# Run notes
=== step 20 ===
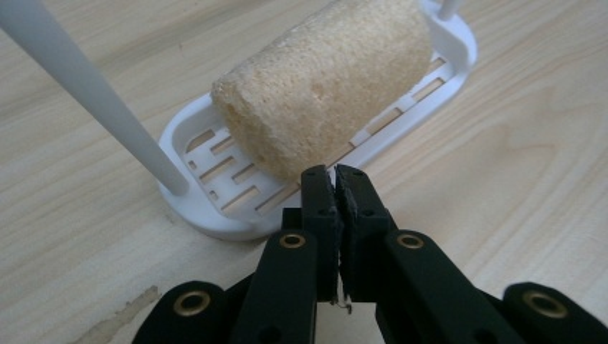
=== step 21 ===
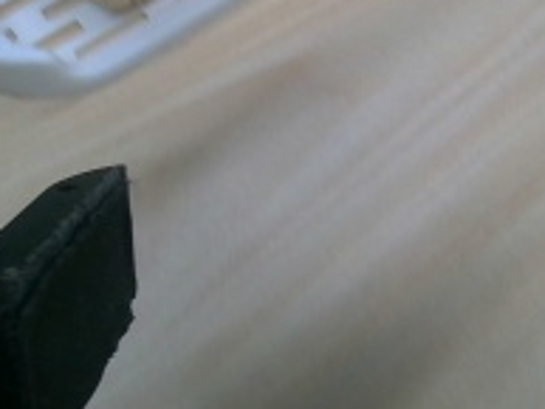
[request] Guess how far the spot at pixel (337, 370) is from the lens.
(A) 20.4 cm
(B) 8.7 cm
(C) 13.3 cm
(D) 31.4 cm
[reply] C
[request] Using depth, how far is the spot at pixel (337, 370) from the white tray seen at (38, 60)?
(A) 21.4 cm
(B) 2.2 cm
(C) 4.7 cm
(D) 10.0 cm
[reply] D
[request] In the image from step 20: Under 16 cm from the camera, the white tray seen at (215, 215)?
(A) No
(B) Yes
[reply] B
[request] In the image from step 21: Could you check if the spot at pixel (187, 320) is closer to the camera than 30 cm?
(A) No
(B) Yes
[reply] B
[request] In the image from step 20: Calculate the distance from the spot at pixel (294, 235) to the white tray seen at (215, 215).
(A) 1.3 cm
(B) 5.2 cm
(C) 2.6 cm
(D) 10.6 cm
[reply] B
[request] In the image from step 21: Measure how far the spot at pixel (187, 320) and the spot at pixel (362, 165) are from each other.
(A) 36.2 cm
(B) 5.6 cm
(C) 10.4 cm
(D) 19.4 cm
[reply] B
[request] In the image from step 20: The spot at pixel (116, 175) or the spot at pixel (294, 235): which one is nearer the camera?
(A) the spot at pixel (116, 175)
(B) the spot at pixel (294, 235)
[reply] B
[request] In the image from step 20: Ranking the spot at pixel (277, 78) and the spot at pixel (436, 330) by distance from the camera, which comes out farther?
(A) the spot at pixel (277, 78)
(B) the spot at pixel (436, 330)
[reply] A
